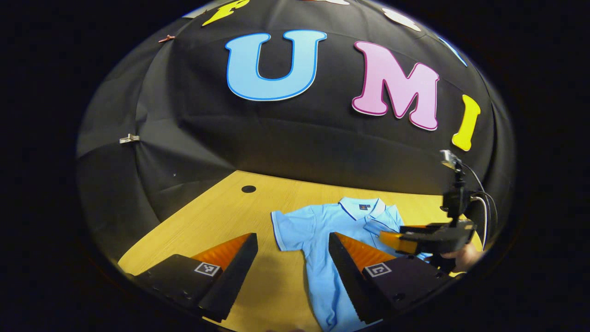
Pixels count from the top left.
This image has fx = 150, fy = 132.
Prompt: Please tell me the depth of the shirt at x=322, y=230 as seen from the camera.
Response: 33.8 centimetres

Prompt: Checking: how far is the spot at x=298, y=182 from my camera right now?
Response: 56.5 centimetres

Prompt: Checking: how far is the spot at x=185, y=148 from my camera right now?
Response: 47.0 centimetres

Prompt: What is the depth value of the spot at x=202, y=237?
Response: 26.2 centimetres

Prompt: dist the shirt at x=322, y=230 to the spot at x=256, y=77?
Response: 51.2 centimetres

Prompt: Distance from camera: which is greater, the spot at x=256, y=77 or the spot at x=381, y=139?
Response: the spot at x=381, y=139

